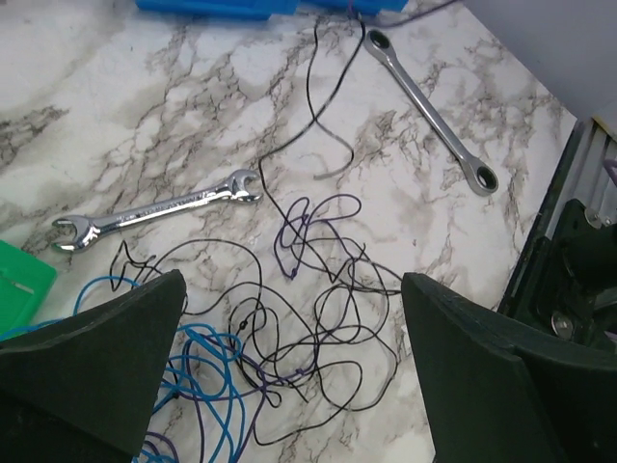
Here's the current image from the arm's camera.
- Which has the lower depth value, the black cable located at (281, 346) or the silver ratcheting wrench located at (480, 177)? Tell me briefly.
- The nearer one is the black cable.
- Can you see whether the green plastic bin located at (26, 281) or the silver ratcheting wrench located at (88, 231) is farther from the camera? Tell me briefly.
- The silver ratcheting wrench lies farther out.
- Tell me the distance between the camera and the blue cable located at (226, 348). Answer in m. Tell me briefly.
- 0.226 m or so.
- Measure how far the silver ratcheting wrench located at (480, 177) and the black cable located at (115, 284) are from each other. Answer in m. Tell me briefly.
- Approximately 0.378 m.
